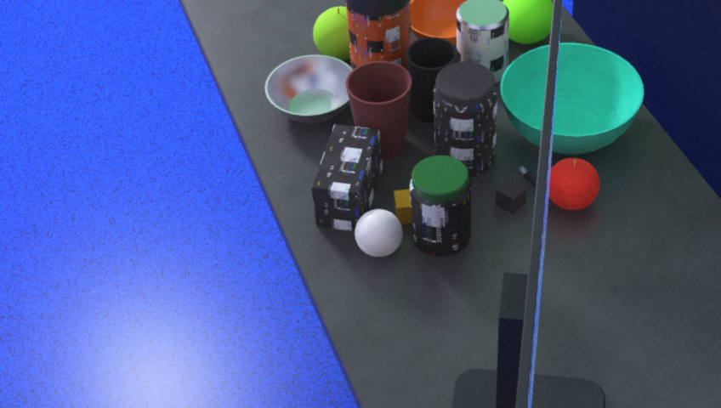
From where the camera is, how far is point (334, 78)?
1774 mm

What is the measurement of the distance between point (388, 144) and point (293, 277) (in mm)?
858

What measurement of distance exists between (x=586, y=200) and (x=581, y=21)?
87.0 centimetres

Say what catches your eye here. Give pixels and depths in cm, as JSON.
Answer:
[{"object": "jar", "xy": [466, 115], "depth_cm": 155.7}, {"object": "ball", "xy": [378, 233], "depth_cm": 151.5}]

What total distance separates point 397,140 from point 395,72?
9.1cm

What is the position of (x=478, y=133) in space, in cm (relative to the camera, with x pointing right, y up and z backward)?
(15.2, 9.1, -158.5)

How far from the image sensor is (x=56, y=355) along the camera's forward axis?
2362 millimetres

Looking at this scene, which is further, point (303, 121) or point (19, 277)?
point (19, 277)

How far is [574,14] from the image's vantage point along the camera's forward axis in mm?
2365

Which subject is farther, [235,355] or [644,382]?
[235,355]

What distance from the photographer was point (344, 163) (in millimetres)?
1574

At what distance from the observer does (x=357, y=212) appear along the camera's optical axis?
156.1 cm

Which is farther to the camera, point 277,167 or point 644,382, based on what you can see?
point 277,167

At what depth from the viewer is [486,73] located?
1.574m

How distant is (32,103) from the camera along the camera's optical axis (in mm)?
2884

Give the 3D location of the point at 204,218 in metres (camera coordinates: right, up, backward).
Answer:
(-0.329, -0.031, -2.590)

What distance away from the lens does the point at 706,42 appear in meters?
1.920

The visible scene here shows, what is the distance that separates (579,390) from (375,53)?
566 millimetres
